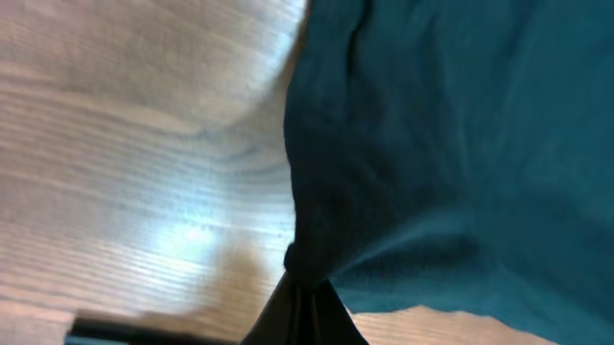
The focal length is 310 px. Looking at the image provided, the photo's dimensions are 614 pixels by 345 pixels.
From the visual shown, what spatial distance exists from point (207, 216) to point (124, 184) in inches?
2.67

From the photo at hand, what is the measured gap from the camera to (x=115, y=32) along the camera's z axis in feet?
0.663

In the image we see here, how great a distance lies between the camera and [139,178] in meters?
0.241

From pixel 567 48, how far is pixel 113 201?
0.378 m

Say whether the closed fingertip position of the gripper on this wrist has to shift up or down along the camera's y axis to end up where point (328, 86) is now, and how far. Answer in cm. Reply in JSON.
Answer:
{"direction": "up", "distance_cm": 9.1}

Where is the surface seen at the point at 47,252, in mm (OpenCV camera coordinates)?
(-213, 65, 252)

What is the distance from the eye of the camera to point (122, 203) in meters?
0.246

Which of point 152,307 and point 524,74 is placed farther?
point 152,307

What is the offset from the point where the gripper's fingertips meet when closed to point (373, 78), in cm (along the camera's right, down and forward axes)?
(4.6, -9.9, 11.8)

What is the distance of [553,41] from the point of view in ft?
0.785

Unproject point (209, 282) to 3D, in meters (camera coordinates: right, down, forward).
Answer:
(-0.091, 0.100, 0.286)

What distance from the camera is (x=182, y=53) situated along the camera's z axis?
0.213 m

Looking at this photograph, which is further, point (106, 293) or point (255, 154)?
point (106, 293)

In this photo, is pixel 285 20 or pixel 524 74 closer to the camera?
pixel 285 20

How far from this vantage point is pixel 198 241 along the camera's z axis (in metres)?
0.268

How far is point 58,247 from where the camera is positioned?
252mm

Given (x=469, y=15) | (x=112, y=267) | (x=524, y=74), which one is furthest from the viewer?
(x=112, y=267)

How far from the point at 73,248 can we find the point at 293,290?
26.2 cm

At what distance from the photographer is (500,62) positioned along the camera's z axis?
0.238 meters

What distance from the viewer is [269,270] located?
0.290 meters

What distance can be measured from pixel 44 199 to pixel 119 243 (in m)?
0.063

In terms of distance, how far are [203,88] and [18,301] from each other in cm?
24.6

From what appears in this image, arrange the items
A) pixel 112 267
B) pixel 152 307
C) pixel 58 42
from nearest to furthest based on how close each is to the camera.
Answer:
pixel 58 42, pixel 112 267, pixel 152 307

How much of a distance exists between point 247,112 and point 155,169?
0.083 m

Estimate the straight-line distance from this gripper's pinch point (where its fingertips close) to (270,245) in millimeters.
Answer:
191

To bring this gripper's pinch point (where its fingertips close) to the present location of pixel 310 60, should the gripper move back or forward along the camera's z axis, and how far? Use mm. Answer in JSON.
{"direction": "forward", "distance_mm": 122}

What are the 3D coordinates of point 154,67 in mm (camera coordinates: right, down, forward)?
(-106, -73, 214)
